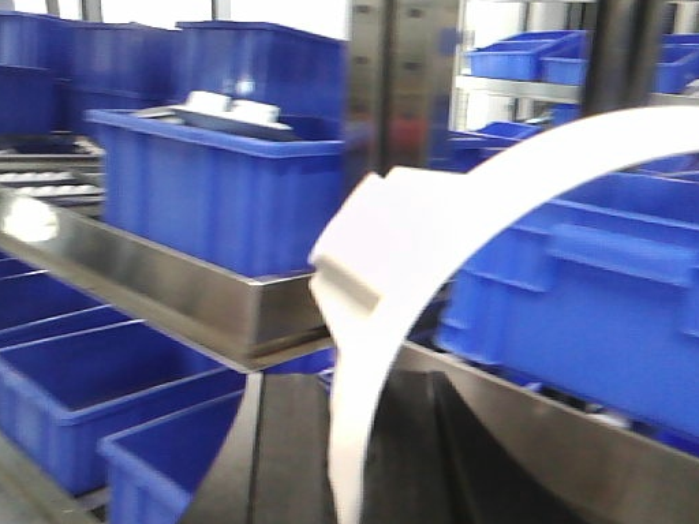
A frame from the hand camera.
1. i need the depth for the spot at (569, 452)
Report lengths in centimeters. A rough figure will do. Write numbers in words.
Fifty-six centimetres
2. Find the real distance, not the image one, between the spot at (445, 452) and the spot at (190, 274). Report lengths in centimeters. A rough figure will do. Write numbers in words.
Seventy-two centimetres
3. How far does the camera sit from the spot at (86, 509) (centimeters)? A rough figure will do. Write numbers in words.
One hundred twenty-nine centimetres
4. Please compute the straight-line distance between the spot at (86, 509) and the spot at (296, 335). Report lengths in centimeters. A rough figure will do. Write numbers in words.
Seventy-eight centimetres
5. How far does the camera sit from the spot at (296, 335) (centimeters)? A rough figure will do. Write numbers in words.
Seventy-seven centimetres
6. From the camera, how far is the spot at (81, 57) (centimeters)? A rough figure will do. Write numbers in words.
One hundred thirty-seven centimetres
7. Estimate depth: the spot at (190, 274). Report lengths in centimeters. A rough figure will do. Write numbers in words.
Seventy-nine centimetres
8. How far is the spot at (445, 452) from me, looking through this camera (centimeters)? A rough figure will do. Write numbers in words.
Nine centimetres
